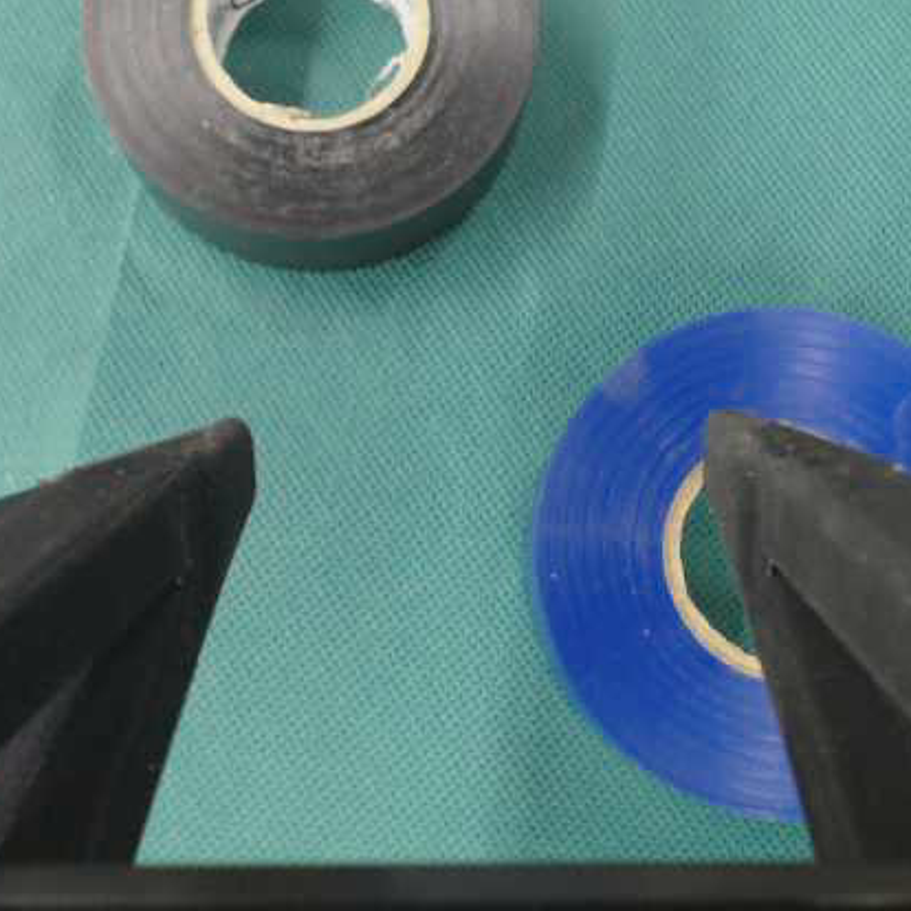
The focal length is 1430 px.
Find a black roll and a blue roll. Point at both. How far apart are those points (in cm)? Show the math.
Black roll: pixel (289, 185), depth ≈ 21.7 cm
Blue roll: pixel (661, 681), depth ≈ 20.4 cm
Gap in the image plane ≈ 9.1 cm
Depth gap = 21.7 - 20.4 = 1.3 cm
Total distance = sqrt(gap in the image plane^2 + depth gap^2) = sqrt(9.1^2 + 1.3^2) = 9.2 cm
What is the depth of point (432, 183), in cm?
21.8
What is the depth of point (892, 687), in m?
0.100
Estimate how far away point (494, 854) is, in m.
0.217
